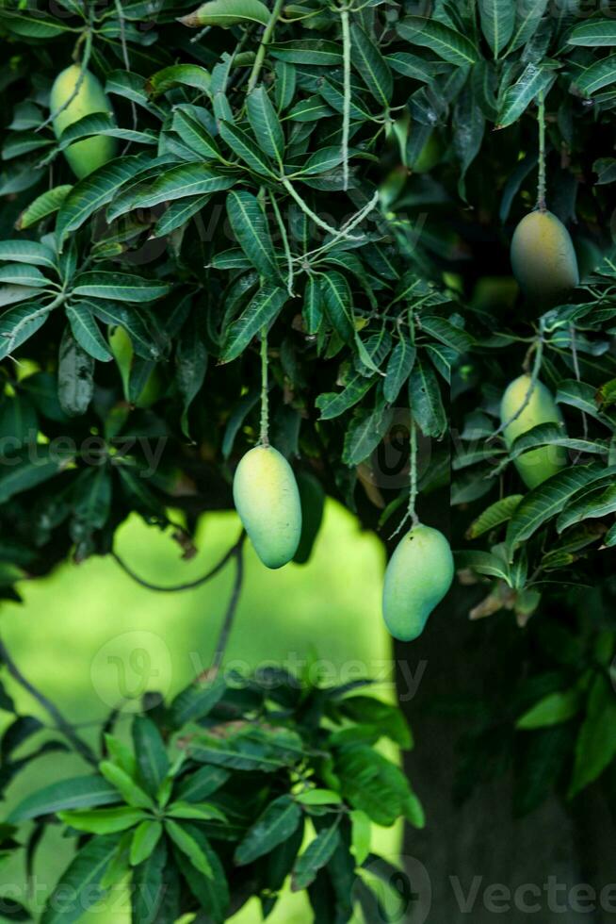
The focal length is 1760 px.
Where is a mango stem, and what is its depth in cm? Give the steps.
Position in the image: (542, 156)
Edges: (542, 90), (542, 211)
Apparent size = 211 − 90 = 121 px
True size ≈ 11.3 cm
Distance from the camera = focal length × true size ÷ apparent size = 1760 × 11.3 ÷ 121 = 164.4 cm
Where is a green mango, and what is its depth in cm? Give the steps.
Position in the image: (268, 504)
Edges: (257, 446), (281, 567)
Apparent size = √((281 − 257)² + (567 − 446)²) = 123 px
True size ≈ 11.0 cm
Distance from the camera = focal length × true size ÷ apparent size = 1760 × 11.0 ÷ 123 = 157.4 cm
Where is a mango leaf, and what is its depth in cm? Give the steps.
Position in the image: (189, 370)
Edges: (186, 437), (192, 323)
Apparent size = √((192 − 186)² + (437 − 323)²) = 114 px
True size ≈ 11.8 cm
Distance from the camera = focal length × true size ÷ apparent size = 1760 × 11.8 ÷ 114 = 182.2 cm
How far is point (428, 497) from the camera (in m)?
1.875
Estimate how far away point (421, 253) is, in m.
1.727
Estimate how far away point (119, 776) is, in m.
1.977
